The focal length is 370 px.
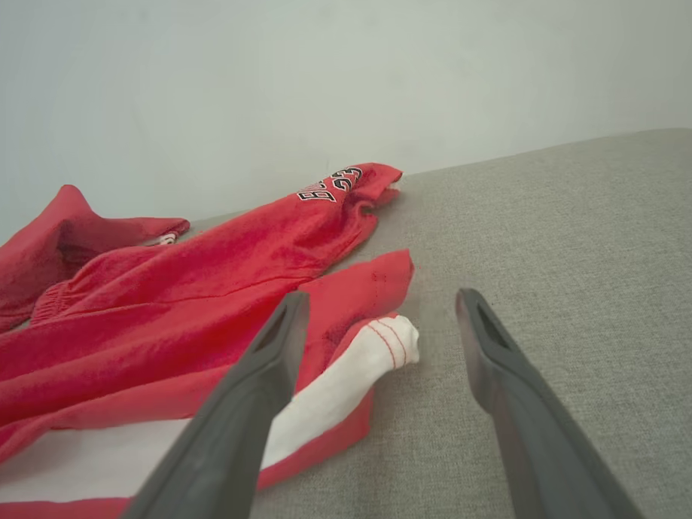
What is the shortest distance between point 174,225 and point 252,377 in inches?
16.44

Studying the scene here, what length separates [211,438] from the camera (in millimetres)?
66

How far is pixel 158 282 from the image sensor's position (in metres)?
0.266

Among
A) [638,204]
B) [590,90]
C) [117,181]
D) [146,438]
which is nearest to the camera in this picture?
[146,438]

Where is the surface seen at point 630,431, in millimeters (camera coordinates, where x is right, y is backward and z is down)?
(118, -132, 71)

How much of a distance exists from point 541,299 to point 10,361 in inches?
11.83

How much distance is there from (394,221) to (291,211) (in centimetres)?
9.5

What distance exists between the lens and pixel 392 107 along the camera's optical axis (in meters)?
0.575

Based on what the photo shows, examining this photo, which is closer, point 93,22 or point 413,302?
point 413,302

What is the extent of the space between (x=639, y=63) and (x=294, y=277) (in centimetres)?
57.7

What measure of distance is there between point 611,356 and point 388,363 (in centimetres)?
10.9

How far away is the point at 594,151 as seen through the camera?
0.364m

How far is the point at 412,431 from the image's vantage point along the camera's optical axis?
16.2 cm

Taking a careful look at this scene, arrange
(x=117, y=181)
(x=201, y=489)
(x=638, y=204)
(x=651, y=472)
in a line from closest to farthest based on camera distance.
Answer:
1. (x=201, y=489)
2. (x=651, y=472)
3. (x=638, y=204)
4. (x=117, y=181)

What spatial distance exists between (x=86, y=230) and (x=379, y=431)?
338 mm

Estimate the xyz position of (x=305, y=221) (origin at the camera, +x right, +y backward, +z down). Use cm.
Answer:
(-2.9, -28.5, -2.8)

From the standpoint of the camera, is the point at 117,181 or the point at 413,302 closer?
the point at 413,302

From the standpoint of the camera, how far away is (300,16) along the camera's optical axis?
0.540 metres

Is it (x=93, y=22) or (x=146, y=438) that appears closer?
(x=146, y=438)

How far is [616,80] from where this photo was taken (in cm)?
50.0

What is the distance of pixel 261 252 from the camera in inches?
11.28

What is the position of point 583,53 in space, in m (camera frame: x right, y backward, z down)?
(0.332, -0.493, -0.291)

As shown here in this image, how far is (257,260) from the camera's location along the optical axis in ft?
0.932
